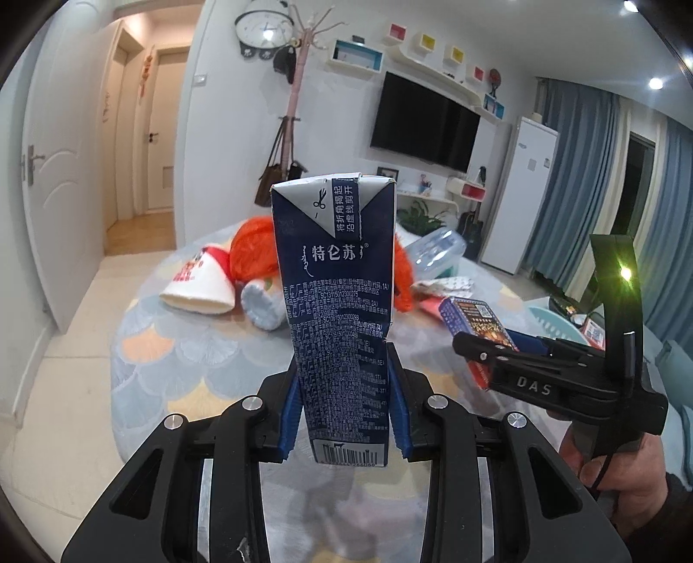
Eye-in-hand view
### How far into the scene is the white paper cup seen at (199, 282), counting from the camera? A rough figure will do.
25 centimetres

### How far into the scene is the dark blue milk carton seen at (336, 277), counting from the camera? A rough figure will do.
8 centimetres

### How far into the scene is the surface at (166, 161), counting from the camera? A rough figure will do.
228 centimetres

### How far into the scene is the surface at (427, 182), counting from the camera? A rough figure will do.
211 centimetres

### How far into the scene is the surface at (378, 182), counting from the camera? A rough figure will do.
7 centimetres

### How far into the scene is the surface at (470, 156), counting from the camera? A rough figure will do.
206 centimetres

